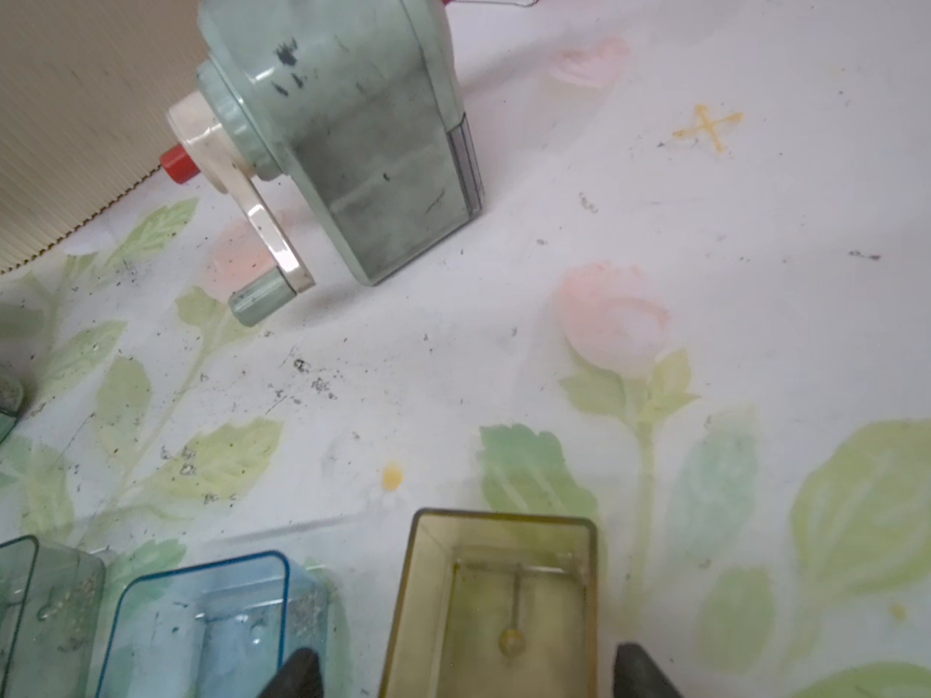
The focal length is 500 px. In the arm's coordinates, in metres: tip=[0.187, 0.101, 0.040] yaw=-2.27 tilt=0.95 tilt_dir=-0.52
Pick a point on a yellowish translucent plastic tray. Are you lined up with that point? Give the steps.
Yellowish translucent plastic tray: at (506, 580)
Spot straight below the gripper: (501, 664)
Error right in the image ≈ 0.002 m
Error up in the image ≈ 0.018 m
Image right, in the arm's axes = (cos(yaw), sin(yaw)) = (cos(-2.27), sin(-2.27)) = (-0.644, -0.765)
Image up, in the arm's axes = (-sin(yaw), cos(yaw)) = (0.765, -0.644)
Move = error right · image right + error up · image up = 0.002 · (-0.644, -0.765) + 0.018 · (0.765, -0.644) = (0.012, -0.013) m
New position = tip + move = (0.187, 0.101) + (0.012, -0.013) = (0.199, 0.088) m
Length of the move = √(0.012² + (-0.013)²) = 0.018 m
Lined up (within 0.02 m)? 0.018 < 0.02, so yes
